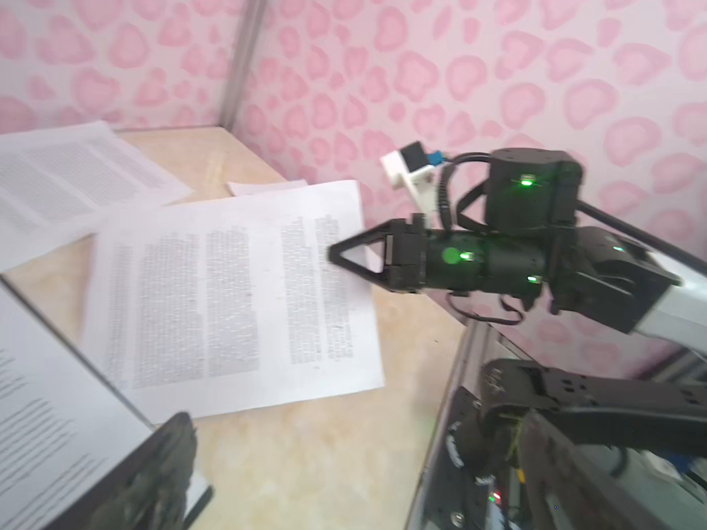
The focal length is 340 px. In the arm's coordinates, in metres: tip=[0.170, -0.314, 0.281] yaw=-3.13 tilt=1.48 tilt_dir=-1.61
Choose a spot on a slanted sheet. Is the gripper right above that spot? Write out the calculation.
Slanted sheet: pixel (223, 293)
Spot straight below the gripper: below the picture
Offset right in the picture ≈ -0.057 m
Offset up in the picture ≈ 0.226 m
Picture right, in the arm's axes = (cos(yaw), sin(yaw)) = (cos(-3.13), sin(-3.13)) = (-1.000, -0.012)
Picture up, in the arm's axes = (-sin(yaw), cos(yaw)) = (0.012, -1.000)
Move = offset right × picture right + offset up × picture up = -0.057 × (-1.000, -0.012) + 0.226 × (0.012, -1.000) = (0.060, -0.225) m
New position = tip + move = (0.170, -0.314) + (0.060, -0.225) = (0.230, -0.539) m
Length of the move = √(0.060² + (-0.225)²) = 0.233 m
Lined up (within 0.02 m)? 0.233 ≥ 0.02, so no
